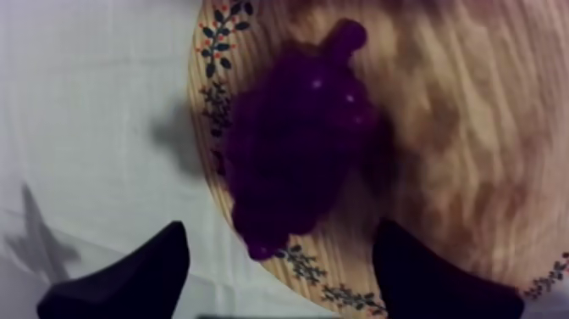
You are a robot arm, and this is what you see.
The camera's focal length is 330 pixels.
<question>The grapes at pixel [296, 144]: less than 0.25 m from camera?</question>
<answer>Yep.</answer>
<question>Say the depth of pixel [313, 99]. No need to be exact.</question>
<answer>0.14 m.</answer>
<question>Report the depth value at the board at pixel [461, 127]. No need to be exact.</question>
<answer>0.17 m.</answer>
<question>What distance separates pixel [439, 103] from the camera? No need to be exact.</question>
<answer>0.17 m.</answer>
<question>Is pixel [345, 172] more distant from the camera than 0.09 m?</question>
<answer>Yep.</answer>
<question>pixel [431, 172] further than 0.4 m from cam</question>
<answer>Nope.</answer>
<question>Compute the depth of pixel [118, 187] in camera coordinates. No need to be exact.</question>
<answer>0.24 m.</answer>
